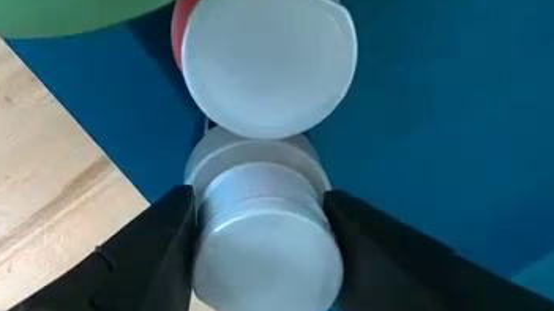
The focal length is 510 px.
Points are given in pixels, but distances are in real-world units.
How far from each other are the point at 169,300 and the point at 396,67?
0.436 feet

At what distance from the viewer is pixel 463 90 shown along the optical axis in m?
0.19

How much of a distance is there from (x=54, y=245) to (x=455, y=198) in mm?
159

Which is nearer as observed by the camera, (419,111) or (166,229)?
(166,229)

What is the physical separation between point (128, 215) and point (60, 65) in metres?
0.10

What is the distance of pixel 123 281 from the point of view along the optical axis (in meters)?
0.07

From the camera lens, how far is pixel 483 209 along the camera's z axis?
213 mm

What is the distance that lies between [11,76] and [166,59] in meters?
0.06

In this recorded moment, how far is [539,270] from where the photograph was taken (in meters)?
0.22

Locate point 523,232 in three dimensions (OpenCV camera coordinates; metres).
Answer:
(0.097, 0.030, 0.220)

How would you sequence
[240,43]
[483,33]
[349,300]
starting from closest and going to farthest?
[240,43] < [349,300] < [483,33]

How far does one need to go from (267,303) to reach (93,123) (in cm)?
5.6

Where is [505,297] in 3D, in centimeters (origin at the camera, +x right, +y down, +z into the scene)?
(2.8, 1.7, 6.8)

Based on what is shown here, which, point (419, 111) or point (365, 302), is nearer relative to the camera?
point (365, 302)

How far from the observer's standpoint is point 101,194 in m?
0.19

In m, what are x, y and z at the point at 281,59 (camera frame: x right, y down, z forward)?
(0.000, -0.015, 0.077)

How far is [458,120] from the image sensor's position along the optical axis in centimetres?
19.7

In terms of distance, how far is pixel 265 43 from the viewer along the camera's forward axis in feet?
0.25

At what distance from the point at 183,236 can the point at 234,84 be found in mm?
29

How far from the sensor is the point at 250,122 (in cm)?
8.1

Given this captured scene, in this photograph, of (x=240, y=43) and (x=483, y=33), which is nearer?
(x=240, y=43)

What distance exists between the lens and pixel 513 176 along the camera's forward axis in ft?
0.69

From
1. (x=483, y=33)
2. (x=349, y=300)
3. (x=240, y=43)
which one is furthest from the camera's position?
(x=483, y=33)
